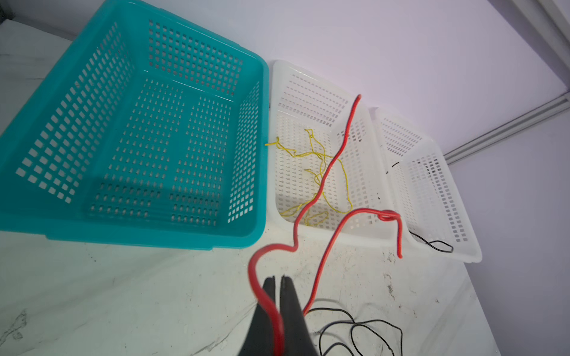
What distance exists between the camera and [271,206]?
277mm

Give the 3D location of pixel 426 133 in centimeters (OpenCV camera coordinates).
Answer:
(44.9, -13.4, 65.5)

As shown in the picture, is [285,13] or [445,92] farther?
[445,92]

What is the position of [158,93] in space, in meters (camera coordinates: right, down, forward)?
(-0.243, -0.150, 0.377)

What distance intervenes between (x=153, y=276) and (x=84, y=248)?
8.8cm

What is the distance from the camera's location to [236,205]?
32.1 centimetres

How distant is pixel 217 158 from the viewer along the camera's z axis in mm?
381

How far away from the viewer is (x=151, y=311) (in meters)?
0.255

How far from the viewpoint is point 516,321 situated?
56.4 cm

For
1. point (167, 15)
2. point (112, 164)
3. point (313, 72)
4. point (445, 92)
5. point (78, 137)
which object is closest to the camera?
point (78, 137)

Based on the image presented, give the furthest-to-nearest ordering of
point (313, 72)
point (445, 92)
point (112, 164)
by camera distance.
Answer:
1. point (445, 92)
2. point (313, 72)
3. point (112, 164)

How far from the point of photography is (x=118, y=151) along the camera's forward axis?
30.7cm

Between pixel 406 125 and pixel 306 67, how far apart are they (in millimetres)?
346

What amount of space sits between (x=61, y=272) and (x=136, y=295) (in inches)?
3.35

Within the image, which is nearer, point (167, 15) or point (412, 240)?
point (167, 15)

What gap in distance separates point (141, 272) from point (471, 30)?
27.04 inches

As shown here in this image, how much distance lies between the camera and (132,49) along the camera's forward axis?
0.345 m

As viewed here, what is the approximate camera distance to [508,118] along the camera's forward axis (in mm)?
611

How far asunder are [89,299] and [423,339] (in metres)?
0.590

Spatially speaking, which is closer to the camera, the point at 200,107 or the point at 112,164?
the point at 112,164

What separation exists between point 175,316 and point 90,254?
5.13 inches

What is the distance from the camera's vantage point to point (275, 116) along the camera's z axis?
1.156 ft

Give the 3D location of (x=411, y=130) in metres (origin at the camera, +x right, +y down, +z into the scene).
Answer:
(0.371, -0.130, 0.605)
